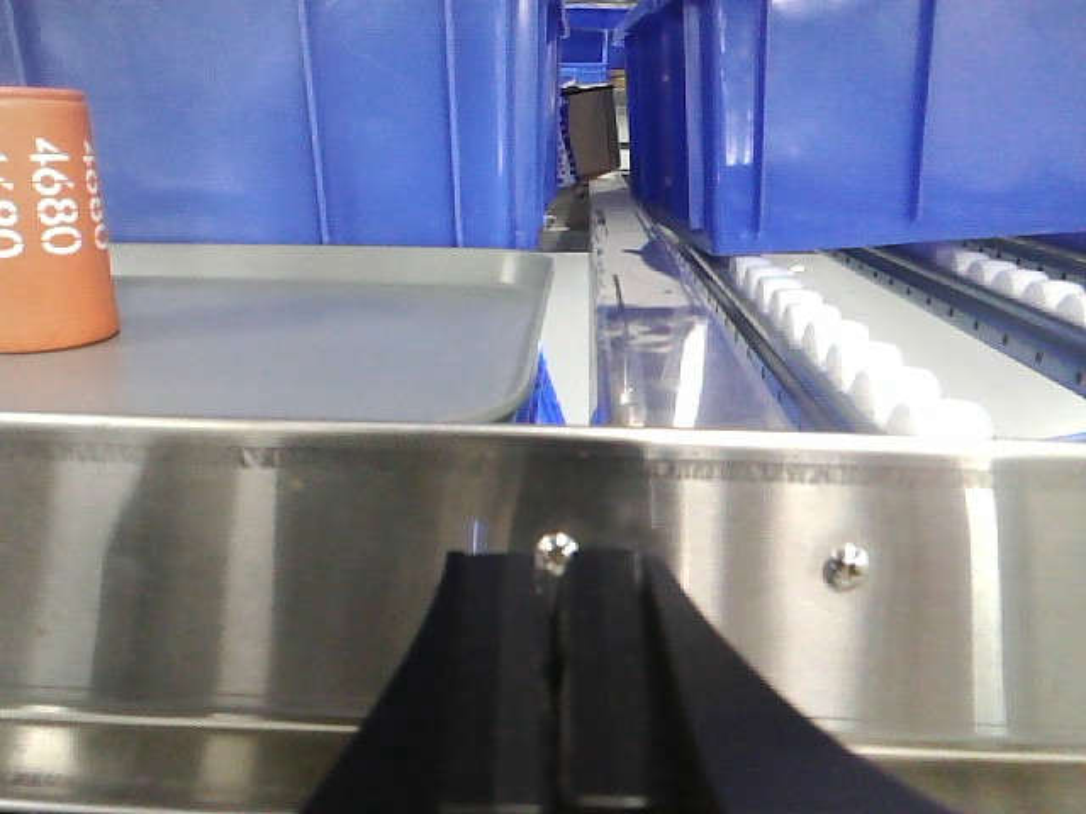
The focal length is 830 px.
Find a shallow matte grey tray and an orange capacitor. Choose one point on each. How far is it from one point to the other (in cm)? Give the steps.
Shallow matte grey tray: at (340, 340), depth ~ 31.1 cm
Orange capacitor: at (51, 221), depth ~ 26.8 cm
Gap across the image ~ 8.8 cm
Depth gap = 31.1 - 26.8 = 4.3 cm
Total distance = sqrt(gap across the image**2 + depth gap**2) = sqrt(8.8**2 + 4.3**2) = 9.8 cm
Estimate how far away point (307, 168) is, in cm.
40.8
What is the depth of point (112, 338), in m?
0.301
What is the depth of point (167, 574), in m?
0.141
